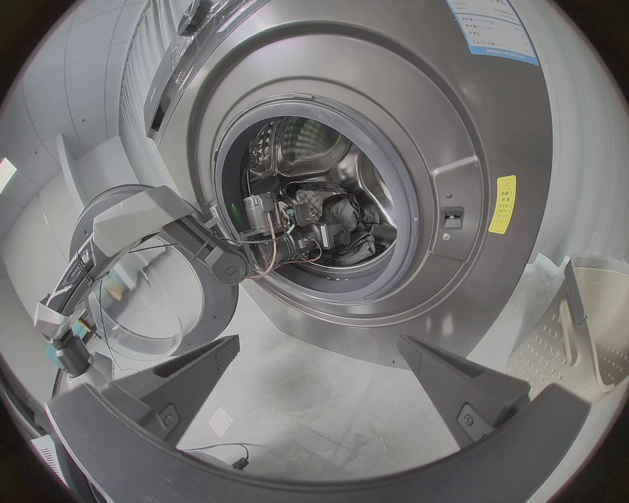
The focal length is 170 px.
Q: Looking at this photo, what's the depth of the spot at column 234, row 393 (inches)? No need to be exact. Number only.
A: 18
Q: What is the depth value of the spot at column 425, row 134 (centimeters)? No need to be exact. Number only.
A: 10
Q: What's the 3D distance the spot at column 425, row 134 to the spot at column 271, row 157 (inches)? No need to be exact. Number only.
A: 20
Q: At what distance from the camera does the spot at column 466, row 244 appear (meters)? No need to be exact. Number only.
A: 0.14
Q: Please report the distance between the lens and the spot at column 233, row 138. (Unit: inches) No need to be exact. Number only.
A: 7
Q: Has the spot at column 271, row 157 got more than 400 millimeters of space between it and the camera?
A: Yes
